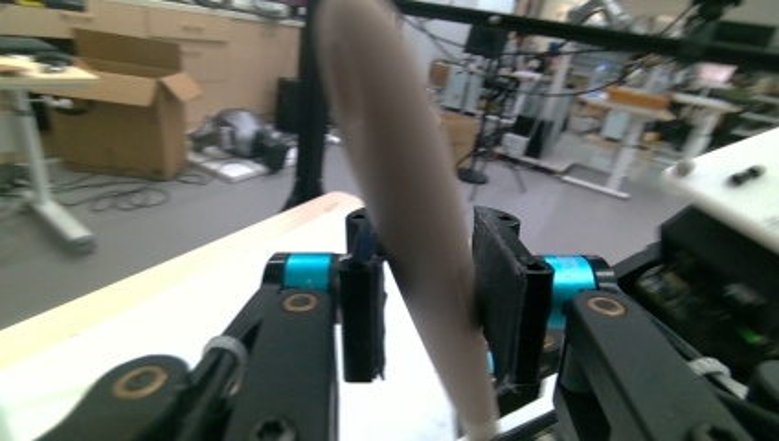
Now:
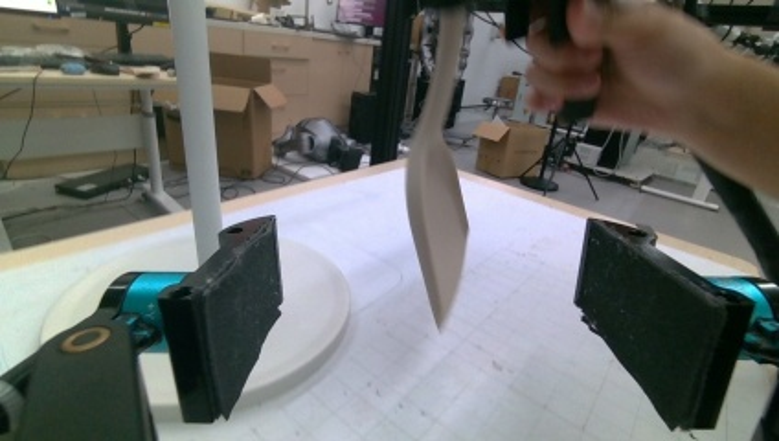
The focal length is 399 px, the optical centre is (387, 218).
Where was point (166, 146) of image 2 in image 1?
[54, 141]
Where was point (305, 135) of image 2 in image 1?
[226, 129]
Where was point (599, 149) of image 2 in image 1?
[525, 139]
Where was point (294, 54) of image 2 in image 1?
[210, 36]
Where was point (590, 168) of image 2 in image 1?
[517, 158]
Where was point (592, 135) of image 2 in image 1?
[519, 123]
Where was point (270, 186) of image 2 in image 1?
[187, 187]
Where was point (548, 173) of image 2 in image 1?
[479, 165]
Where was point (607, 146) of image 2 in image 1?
[533, 135]
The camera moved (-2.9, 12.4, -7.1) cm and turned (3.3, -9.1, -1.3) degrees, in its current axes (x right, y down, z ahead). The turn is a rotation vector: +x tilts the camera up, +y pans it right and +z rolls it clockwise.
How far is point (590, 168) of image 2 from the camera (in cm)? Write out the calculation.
Same point in image 1: (517, 158)
Lens distortion: small
Corrected for the turn = (517, 158) rotated by (-3.3, 9.1, 1.3) degrees = (592, 182)
Parallax in y = 182 − 168 = 14 px
Pixels from centre = 182 − 218 = -36 px
Depth = (focal length × move down − pixels from centre × move ahead) / parallax = (399 × 12.4 − (-36) × (-7.1)) / 14 = (4947.6 − 255.6) / 14 = 4692 / 14 = 335.1 cm
